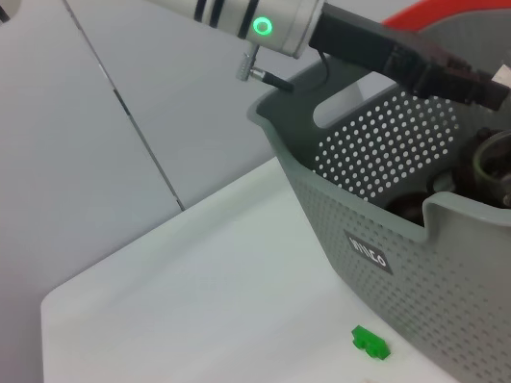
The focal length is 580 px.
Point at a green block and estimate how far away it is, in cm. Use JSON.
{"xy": [367, 341], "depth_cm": 48.0}
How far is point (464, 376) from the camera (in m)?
0.405
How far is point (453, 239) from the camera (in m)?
0.303
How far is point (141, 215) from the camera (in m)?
0.866
